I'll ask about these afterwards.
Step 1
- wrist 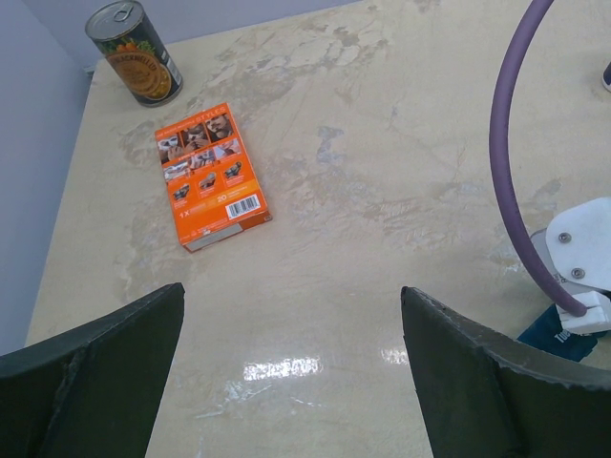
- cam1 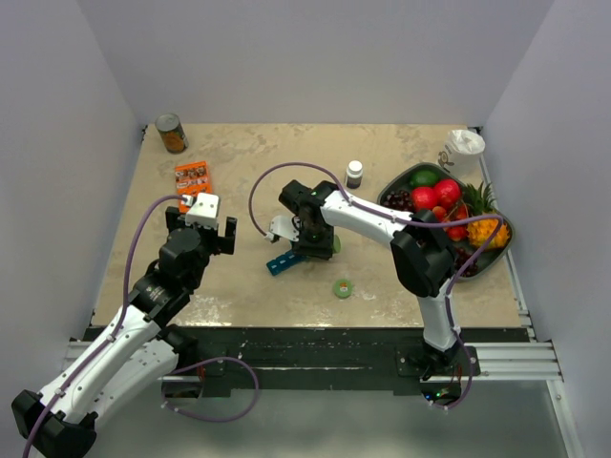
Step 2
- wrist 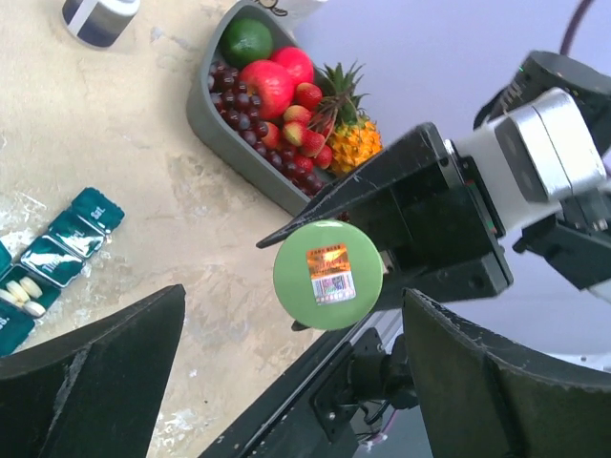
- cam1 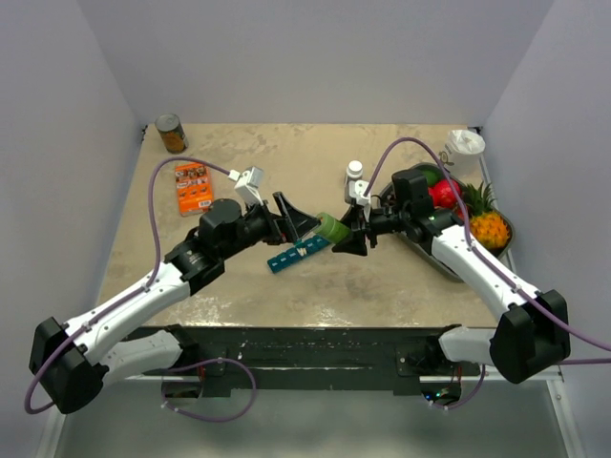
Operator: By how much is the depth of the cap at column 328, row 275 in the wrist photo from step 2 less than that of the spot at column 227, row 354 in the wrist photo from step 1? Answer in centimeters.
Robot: 18.5
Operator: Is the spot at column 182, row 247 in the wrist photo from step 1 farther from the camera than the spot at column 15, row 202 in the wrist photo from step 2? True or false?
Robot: True
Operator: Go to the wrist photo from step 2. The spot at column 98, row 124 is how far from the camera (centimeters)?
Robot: 36.9
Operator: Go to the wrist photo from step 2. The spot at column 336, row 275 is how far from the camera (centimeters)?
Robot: 16.5
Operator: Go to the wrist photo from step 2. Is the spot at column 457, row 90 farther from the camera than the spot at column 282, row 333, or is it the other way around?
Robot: spot at column 457, row 90
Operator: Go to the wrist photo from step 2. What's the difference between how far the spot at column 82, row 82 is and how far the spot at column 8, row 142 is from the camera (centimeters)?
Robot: 6.1
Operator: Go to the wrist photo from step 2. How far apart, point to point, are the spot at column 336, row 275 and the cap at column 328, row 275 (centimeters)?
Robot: 0.3
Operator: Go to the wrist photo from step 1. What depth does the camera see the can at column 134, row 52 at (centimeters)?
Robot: 45.2
